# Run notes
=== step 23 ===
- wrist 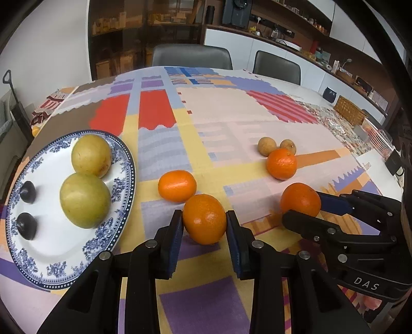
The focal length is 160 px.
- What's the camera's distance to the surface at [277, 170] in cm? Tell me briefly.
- I'd say 17.1 cm.
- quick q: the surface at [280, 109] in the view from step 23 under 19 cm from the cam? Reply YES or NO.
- NO
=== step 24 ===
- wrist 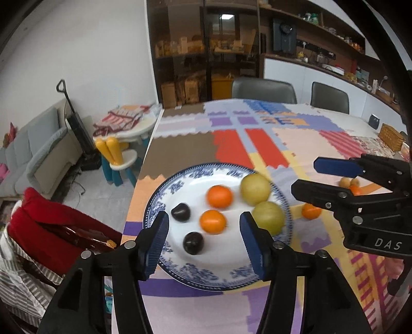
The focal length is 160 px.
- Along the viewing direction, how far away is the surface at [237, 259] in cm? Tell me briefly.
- Maybe 17.5 cm.
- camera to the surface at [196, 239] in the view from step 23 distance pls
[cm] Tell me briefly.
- 10.8 cm, roughly.
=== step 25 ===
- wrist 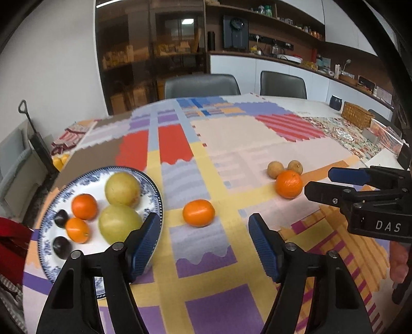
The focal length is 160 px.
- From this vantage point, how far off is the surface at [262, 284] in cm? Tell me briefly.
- It's 11.8 cm away.
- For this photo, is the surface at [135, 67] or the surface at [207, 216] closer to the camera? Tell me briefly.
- The surface at [207, 216].
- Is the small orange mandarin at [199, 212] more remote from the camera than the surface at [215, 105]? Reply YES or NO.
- NO
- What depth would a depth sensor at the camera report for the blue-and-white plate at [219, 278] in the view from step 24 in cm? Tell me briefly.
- I'd say 15.3 cm.
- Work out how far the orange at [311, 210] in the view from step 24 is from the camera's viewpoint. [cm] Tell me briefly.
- 19.7 cm.
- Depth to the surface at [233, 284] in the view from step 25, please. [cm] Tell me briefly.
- Depth: 12.3 cm.
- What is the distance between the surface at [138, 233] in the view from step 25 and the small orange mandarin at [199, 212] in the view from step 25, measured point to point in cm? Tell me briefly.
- The distance is about 8.3 cm.
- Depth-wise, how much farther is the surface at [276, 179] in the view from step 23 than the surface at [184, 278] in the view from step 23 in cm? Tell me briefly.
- I'd say 8.0 cm.
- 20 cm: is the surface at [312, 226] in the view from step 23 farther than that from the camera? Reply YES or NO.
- NO
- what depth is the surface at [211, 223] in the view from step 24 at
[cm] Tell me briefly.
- About 19.1 cm from the camera.
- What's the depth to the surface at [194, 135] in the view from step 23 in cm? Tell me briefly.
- It's 22.1 cm away.
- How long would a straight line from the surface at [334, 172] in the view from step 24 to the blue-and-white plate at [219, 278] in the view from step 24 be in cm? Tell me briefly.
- About 17.3 cm apart.
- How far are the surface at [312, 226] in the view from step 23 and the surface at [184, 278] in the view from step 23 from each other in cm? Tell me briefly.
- About 10.8 cm, straight-line.
